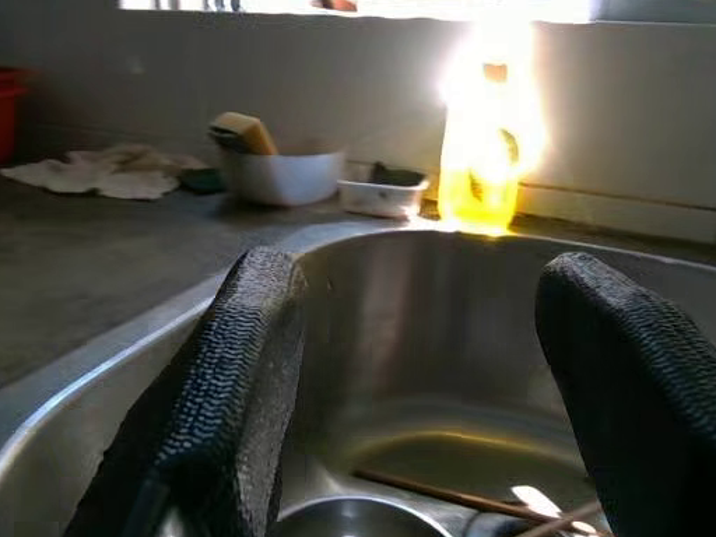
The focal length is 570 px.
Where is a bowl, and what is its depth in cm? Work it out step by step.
Pixel: (270, 181)
Edge pixels: (224, 178), (337, 180)
Size in the image = sqrt((337 - 224)**2 + (180 - 178)**2) = 113 px
True size ~ 11.3 cm
Distance from the camera = focal length * true size / size in the image = 570 * 11.3 / 113 = 57.0 cm
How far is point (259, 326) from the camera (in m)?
0.071
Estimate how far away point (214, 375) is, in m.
0.063
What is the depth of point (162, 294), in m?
0.361
